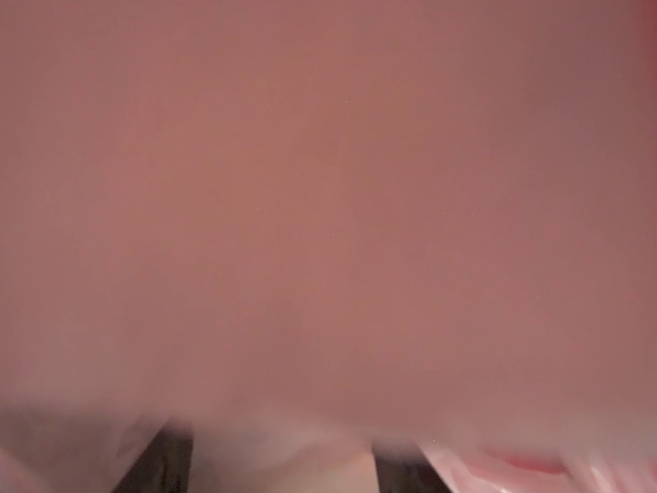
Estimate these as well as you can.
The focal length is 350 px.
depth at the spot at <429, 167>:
13.8 centimeters
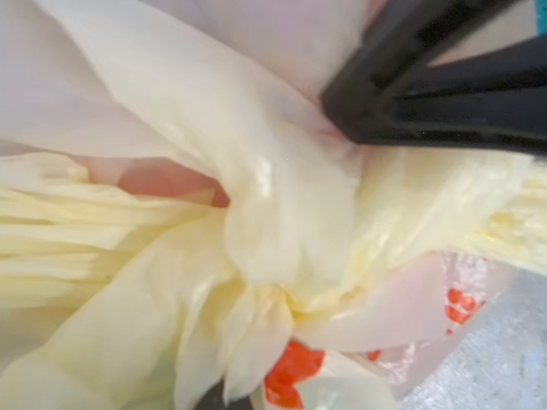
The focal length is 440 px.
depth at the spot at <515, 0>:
6.2 centimeters
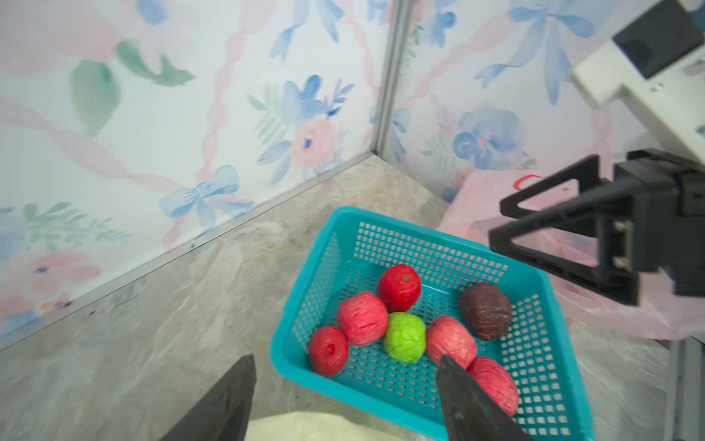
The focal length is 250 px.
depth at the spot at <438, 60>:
55.0 centimeters
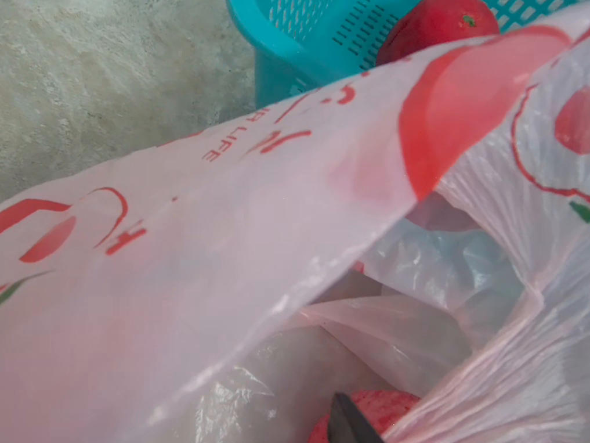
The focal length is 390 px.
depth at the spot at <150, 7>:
26.9 centimeters
